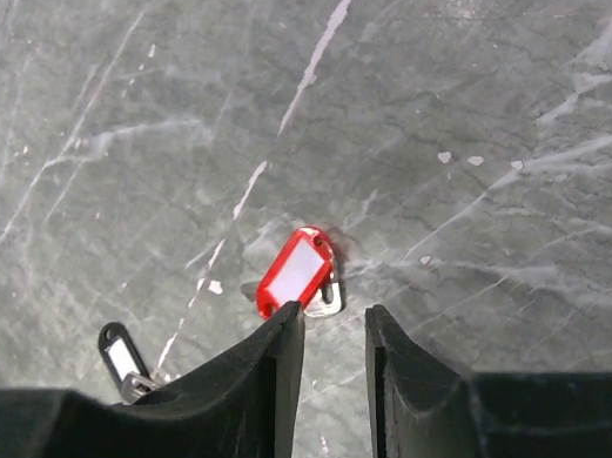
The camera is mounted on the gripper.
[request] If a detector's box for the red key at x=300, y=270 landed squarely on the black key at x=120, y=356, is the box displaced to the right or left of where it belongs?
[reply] Left
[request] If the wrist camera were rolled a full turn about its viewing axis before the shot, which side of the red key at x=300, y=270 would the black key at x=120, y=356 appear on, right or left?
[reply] Left
